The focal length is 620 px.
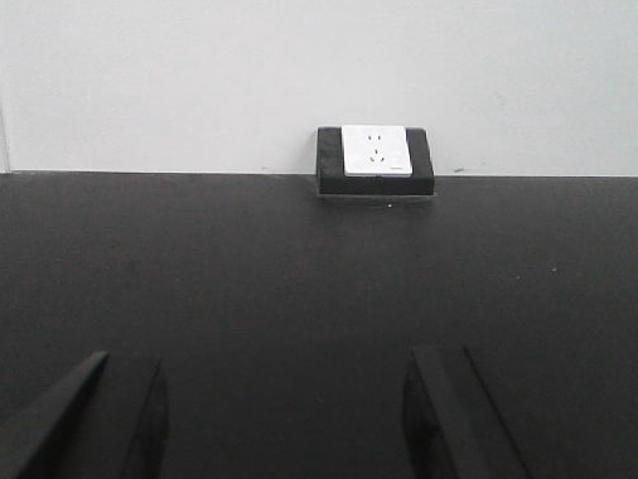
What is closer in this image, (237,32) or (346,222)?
(346,222)

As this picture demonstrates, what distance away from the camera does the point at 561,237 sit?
0.687 m

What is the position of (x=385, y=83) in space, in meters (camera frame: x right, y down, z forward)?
(0.087, -0.205, 0.822)

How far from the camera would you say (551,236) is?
2.265ft

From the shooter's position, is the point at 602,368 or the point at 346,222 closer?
the point at 602,368

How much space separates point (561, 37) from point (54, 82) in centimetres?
65.4

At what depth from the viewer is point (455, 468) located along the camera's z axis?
0.088m

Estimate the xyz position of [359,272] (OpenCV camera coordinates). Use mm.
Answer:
(38, 32, 587)

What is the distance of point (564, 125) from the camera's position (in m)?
0.864

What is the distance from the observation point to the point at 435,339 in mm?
484

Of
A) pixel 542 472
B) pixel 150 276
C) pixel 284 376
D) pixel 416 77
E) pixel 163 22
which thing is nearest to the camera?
pixel 542 472

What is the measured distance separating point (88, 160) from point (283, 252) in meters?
0.367

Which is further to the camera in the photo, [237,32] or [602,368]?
[237,32]

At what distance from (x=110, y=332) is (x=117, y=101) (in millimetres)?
430

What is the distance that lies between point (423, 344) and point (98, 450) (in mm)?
407

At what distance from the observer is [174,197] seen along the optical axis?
759 millimetres

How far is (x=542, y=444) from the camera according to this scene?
93mm

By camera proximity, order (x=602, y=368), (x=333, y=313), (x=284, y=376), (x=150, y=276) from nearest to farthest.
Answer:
(x=284, y=376)
(x=602, y=368)
(x=333, y=313)
(x=150, y=276)

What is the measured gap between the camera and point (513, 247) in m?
0.657

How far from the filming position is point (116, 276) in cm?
55.7

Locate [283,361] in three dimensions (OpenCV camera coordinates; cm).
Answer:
(-2.6, 8.8, 44.8)

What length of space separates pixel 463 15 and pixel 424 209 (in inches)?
10.10

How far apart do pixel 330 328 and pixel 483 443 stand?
402 millimetres
